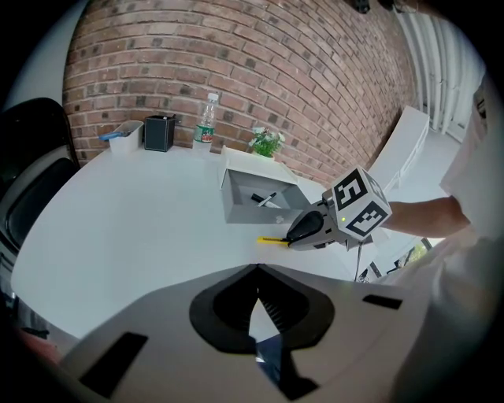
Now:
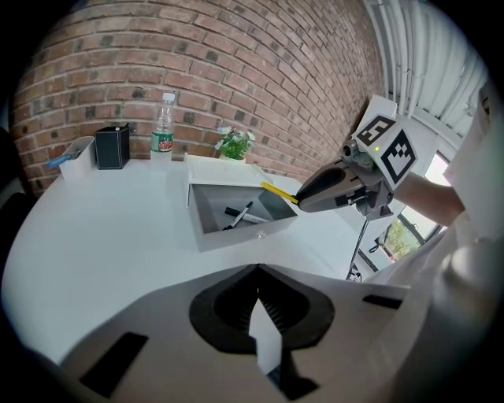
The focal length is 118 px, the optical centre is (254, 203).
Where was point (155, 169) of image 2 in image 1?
[196, 156]
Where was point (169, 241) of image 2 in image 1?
[203, 210]
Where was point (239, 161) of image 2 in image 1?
[269, 159]
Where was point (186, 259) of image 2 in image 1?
[214, 226]
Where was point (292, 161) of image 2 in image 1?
[319, 166]
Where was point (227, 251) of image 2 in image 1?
[248, 228]
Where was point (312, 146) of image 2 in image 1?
[341, 153]
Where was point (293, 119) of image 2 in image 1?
[323, 125]
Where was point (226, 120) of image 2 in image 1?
[260, 121]
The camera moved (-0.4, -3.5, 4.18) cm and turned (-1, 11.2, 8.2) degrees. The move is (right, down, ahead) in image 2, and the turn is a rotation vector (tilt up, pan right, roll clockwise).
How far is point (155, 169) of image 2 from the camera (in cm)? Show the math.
In image 1: (196, 156)
Lens distortion: too large to triangulate
Depth by eye ≈ 31.0 cm
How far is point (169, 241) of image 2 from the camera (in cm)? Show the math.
In image 1: (203, 210)
Lens distortion: too large to triangulate
Depth by eye ≈ 17.7 cm
